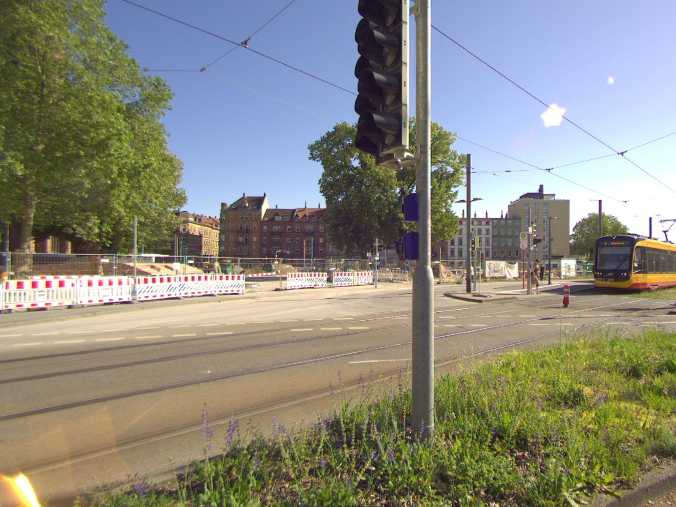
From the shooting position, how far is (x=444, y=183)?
181 feet

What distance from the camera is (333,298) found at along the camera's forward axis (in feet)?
58.7

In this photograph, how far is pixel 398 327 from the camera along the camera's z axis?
31.6 feet

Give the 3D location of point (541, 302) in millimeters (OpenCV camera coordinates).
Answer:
(8037, 1843, 15925)

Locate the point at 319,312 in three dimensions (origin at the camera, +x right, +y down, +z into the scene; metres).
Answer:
(-0.54, 1.68, 12.27)

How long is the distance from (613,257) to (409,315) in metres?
19.7

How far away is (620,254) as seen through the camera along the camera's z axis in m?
24.6

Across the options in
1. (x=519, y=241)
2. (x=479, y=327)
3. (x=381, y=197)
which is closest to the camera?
(x=479, y=327)

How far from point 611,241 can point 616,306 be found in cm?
1212

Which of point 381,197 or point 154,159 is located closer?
point 154,159

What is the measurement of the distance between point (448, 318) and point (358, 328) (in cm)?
296

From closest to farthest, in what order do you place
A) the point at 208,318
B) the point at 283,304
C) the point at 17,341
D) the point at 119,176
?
the point at 17,341 < the point at 208,318 < the point at 283,304 < the point at 119,176

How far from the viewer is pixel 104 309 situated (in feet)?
46.4

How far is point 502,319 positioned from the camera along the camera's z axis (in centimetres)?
1097

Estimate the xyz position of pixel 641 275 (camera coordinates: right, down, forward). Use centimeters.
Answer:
(1832, 126, 2409)

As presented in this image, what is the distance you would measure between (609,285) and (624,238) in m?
2.84

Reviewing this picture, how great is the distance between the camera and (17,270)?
1096 inches

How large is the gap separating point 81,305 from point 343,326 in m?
10.8

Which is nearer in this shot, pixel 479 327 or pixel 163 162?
pixel 479 327

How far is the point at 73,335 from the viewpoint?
895 centimetres

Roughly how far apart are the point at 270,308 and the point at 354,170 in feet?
122

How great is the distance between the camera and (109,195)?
28177 millimetres
